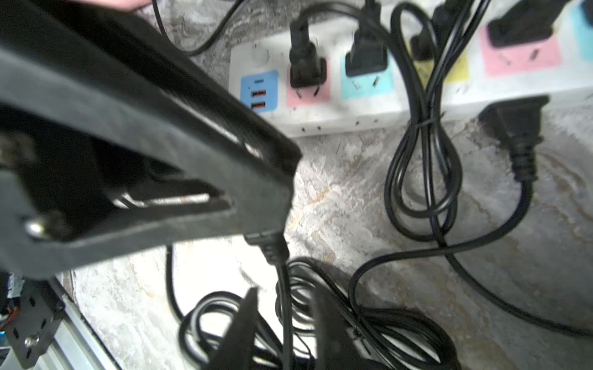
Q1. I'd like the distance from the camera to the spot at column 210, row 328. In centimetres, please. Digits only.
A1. 18.5

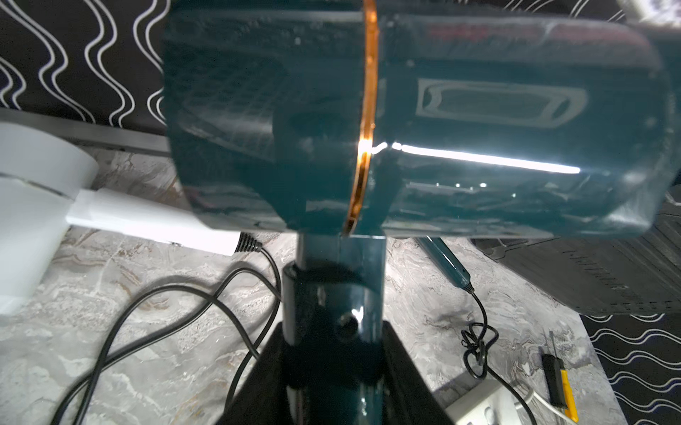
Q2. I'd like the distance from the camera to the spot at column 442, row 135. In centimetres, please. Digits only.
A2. 6.2

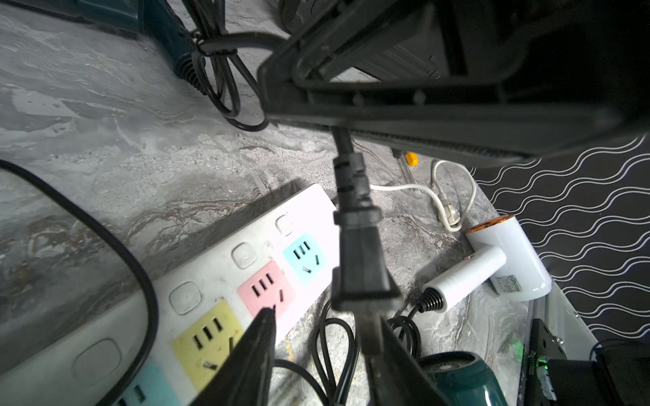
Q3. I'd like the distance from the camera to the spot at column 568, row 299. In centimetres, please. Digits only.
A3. 53.2

